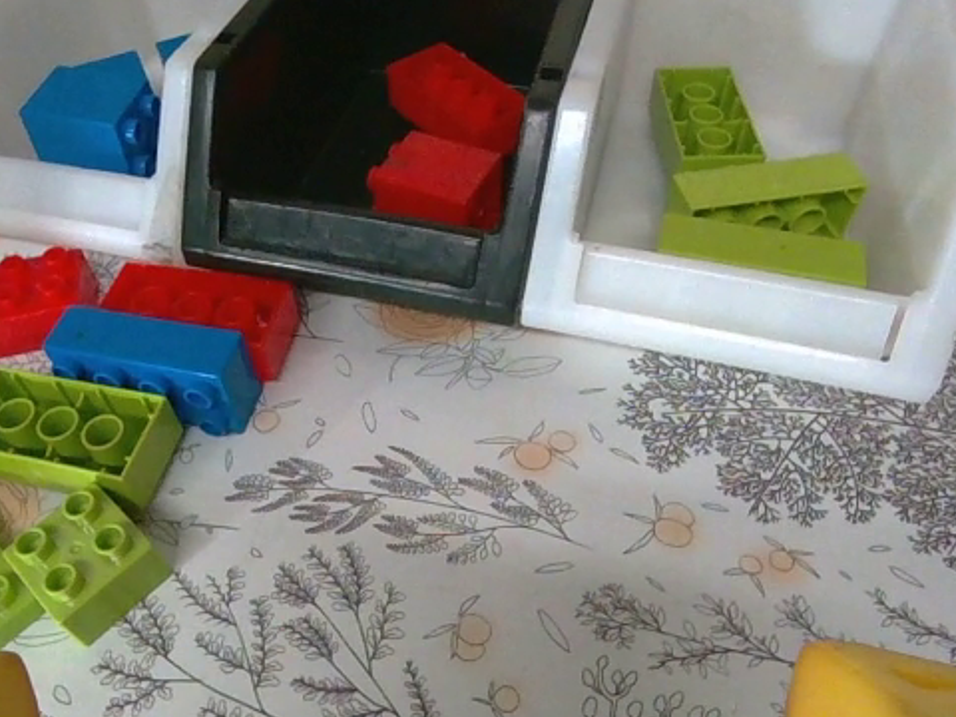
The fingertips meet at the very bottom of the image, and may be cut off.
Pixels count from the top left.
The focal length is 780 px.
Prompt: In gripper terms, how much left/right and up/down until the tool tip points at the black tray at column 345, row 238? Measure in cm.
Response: 1.9 centimetres to the left, 0.9 centimetres up

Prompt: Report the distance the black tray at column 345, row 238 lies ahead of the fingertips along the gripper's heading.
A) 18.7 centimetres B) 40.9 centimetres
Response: A)

